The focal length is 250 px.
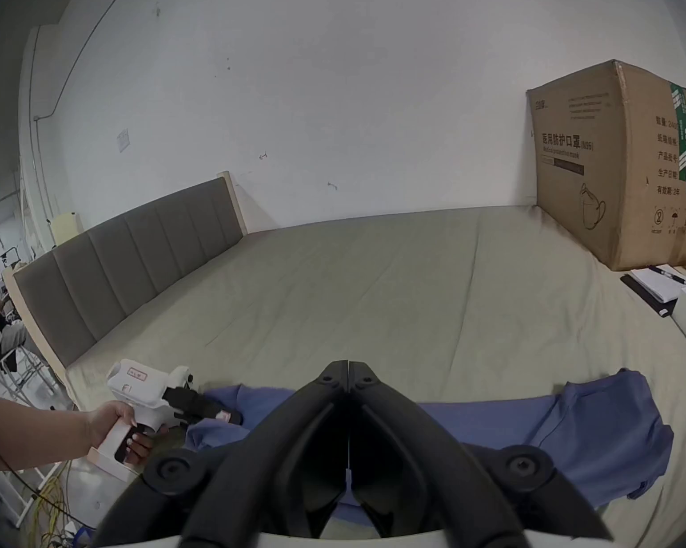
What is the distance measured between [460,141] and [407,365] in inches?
36.89

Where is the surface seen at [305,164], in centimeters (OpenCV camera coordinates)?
(-18.3, -52.1, 112.1)

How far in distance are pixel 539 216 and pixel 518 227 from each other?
16.6cm

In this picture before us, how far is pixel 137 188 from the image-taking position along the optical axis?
1.556 m

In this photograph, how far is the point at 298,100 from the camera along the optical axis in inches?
38.04

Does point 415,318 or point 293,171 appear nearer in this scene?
point 415,318

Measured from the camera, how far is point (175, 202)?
0.936 meters

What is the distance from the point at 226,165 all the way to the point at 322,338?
1.236m

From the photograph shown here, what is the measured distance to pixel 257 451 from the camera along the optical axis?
5.3cm

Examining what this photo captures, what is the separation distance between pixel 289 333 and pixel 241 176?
1.097 metres

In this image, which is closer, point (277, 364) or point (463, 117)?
point (277, 364)

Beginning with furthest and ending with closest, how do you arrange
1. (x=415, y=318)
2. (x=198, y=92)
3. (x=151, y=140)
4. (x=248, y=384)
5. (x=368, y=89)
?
1. (x=151, y=140)
2. (x=198, y=92)
3. (x=368, y=89)
4. (x=415, y=318)
5. (x=248, y=384)

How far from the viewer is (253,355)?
1.454 feet

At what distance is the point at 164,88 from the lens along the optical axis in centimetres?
106.9

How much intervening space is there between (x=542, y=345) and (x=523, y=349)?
3.6cm

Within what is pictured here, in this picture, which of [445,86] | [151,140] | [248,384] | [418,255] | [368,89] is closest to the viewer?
[248,384]

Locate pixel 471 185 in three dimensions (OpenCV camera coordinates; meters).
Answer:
(0.550, -0.373, 0.949)

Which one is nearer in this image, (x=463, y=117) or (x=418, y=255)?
(x=418, y=255)

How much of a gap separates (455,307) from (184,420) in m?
0.503

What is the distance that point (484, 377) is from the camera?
29.7 centimetres

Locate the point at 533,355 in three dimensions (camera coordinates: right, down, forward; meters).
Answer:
(0.283, 0.127, 0.298)

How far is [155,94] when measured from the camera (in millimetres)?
1102

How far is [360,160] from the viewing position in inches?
41.04
